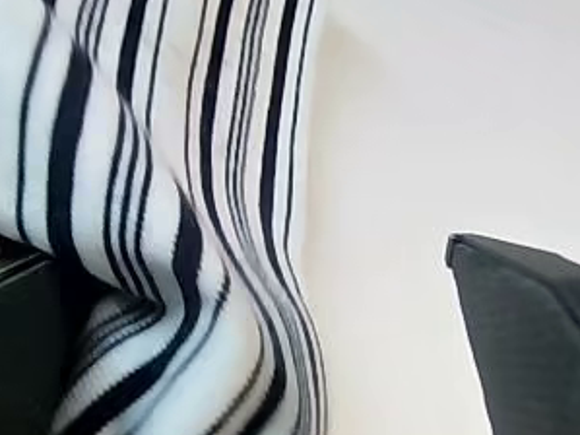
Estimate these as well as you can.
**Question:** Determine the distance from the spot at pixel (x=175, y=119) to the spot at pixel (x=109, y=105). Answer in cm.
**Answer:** 2.5 cm

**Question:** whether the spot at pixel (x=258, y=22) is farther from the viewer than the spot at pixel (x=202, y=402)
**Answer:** yes

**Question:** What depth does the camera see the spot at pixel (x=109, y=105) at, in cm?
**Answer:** 9.6 cm

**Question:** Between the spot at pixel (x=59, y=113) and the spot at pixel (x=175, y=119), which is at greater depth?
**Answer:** the spot at pixel (x=175, y=119)

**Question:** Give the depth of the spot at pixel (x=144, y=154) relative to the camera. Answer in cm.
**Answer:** 9.6 cm

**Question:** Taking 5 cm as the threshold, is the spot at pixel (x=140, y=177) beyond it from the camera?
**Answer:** yes

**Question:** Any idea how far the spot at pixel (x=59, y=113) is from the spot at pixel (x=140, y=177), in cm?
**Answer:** 1.6 cm

